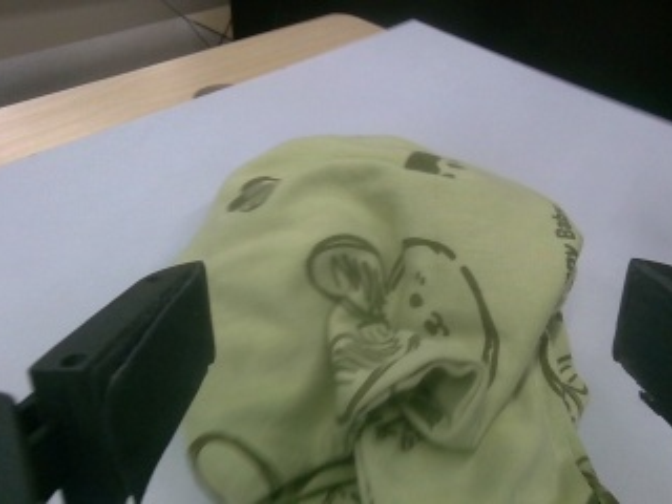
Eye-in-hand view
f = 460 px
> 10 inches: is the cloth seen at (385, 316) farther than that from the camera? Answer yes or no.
No
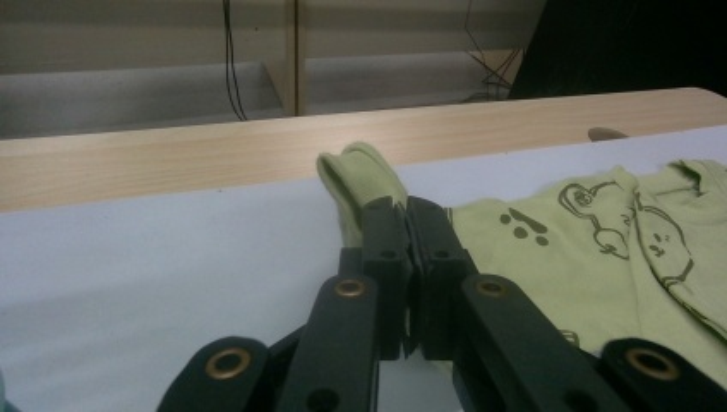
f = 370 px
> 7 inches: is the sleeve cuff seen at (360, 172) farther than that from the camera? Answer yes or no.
No
